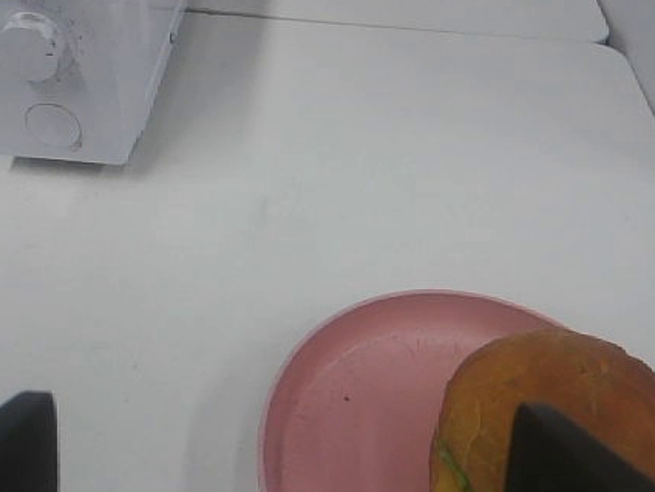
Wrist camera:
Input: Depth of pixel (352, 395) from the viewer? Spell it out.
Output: forty-one centimetres
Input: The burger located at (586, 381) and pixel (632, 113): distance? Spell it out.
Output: forty centimetres
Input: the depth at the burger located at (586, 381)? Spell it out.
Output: thirty centimetres
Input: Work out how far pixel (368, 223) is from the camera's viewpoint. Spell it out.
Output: fifty-two centimetres
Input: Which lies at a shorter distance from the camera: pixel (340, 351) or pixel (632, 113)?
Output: pixel (340, 351)
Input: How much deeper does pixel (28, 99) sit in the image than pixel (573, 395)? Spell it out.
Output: nineteen centimetres
